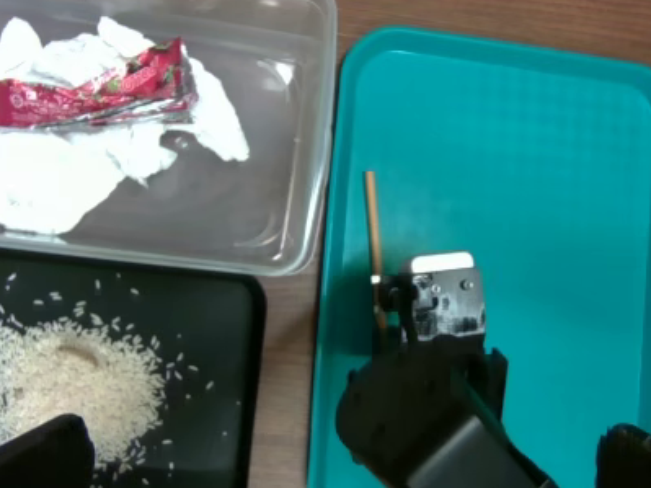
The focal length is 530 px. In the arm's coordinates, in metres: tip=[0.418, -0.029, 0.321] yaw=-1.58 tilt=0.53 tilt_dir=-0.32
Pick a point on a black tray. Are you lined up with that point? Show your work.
Black tray: at (199, 310)
Where the gripper would land: (273, 319)
Gap right in the picture: about -0.056 m
Gap up in the picture: about 0.006 m
Picture right, in the arm's axes = (cos(yaw), sin(yaw)) = (cos(-1.58), sin(-1.58)) = (-0.009, -1.000)
Picture up, in the arm's axes = (-sin(yaw), cos(yaw)) = (1.000, -0.009)
Move = gap right * picture right + gap up * picture up = -0.056 * (-0.009, -1.000) + 0.006 * (1.000, -0.009) = (0.007, 0.056) m
Target = tip + move = (0.418, -0.029) + (0.007, 0.056) = (0.425, 0.027) m
Distance to move = sqrt(0.007^2 + 0.056^2) = 0.056 m
Lined up (within 0.02 m)? 0.056 >= 0.02, so no
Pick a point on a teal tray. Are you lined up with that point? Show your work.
Teal tray: at (514, 136)
Where the gripper would land: (273, 319)
Gap right in the picture: about 0.202 m
Gap up in the picture: about 0.157 m
Picture right, in the arm's axes = (cos(yaw), sin(yaw)) = (cos(-1.58), sin(-1.58)) = (-0.009, -1.000)
Picture up, in the arm's axes = (-sin(yaw), cos(yaw)) = (1.000, -0.009)
Move = gap right * picture right + gap up * picture up = 0.202 * (-0.009, -1.000) + 0.157 * (1.000, -0.009) = (0.155, -0.203) m
Target = tip + move = (0.418, -0.029) + (0.155, -0.203) = (0.573, -0.232) m
Distance to move = sqrt(0.155^2 + (-0.203)^2) = 0.255 m
Lined up (within 0.02 m)? 0.255 >= 0.02, so no
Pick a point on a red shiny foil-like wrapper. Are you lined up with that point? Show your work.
Red shiny foil-like wrapper: at (141, 92)
Where the gripper would land: (273, 319)
Gap right in the picture: about -0.094 m
Gap up in the picture: about 0.158 m
Picture right, in the arm's axes = (cos(yaw), sin(yaw)) = (cos(-1.58), sin(-1.58)) = (-0.009, -1.000)
Picture up, in the arm's axes = (-sin(yaw), cos(yaw)) = (1.000, -0.009)
Move = gap right * picture right + gap up * picture up = -0.094 * (-0.009, -1.000) + 0.158 * (1.000, -0.009) = (0.159, 0.093) m
Target = tip + move = (0.418, -0.029) + (0.159, 0.093) = (0.577, 0.064) m
Distance to move = sqrt(0.159^2 + 0.093^2) = 0.184 m
Lined up (within 0.02 m)? 0.184 >= 0.02, so no
